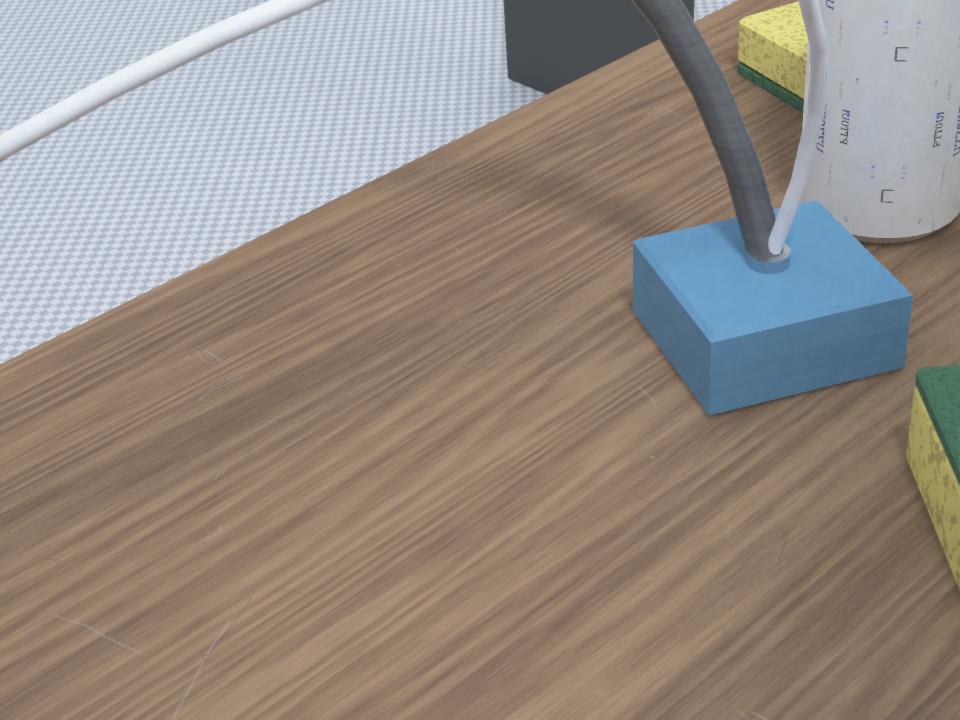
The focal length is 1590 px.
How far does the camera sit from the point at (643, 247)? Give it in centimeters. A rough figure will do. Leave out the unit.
57
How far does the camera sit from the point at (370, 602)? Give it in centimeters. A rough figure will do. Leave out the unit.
48
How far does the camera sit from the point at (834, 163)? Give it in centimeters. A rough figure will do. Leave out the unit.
61
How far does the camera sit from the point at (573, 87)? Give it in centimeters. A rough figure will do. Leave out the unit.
76
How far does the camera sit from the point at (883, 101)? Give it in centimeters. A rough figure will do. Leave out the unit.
59
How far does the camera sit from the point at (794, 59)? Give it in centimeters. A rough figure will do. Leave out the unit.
71
